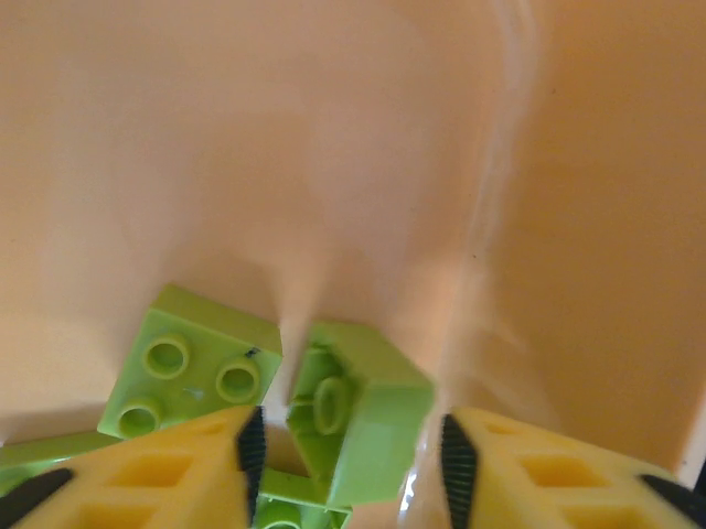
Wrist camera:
The actual distance between pixel (429, 128) and pixel (118, 85) is close to 2.9 in.
Between pixel (188, 117) and pixel (222, 237), the distance is 1.1 in.
The Euclidean distance from pixel (576, 386) to pixel (546, 119) measures 2.6 in.
